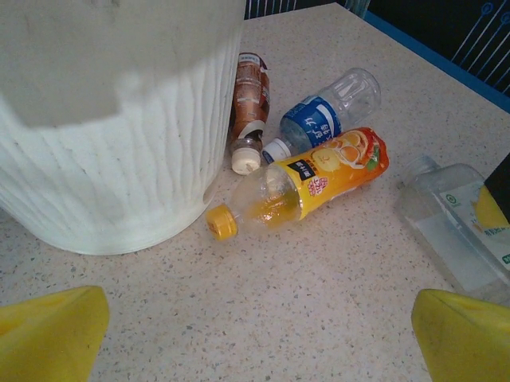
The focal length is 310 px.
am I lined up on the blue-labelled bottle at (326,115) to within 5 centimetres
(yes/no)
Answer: No
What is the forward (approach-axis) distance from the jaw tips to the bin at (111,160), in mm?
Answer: 103 millimetres along the approach axis.
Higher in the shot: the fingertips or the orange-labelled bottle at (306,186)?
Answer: The orange-labelled bottle at (306,186) is higher in the shot.
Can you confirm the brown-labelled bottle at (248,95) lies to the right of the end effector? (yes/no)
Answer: No
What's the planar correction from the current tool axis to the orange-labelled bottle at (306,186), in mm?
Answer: Move 43 millimetres right and 54 millimetres down.
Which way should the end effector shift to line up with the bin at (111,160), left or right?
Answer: I'm going with left.
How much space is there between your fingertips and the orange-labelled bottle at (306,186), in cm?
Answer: Roughly 20.3 centimetres.
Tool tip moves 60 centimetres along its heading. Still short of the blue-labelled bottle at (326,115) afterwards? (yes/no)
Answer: No
